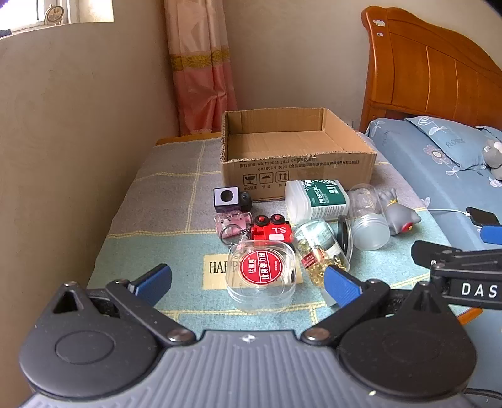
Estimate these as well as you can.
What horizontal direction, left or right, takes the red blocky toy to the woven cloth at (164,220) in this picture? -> left
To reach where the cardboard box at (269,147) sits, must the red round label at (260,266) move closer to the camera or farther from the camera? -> farther
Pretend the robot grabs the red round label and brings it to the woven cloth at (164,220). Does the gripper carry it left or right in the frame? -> left
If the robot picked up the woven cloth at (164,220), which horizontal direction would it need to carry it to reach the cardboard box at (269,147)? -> right
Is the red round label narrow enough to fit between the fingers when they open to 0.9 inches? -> no
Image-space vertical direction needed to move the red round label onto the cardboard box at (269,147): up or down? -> up
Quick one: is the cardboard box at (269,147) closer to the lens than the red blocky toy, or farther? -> farther
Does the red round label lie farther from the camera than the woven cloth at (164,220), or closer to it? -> closer
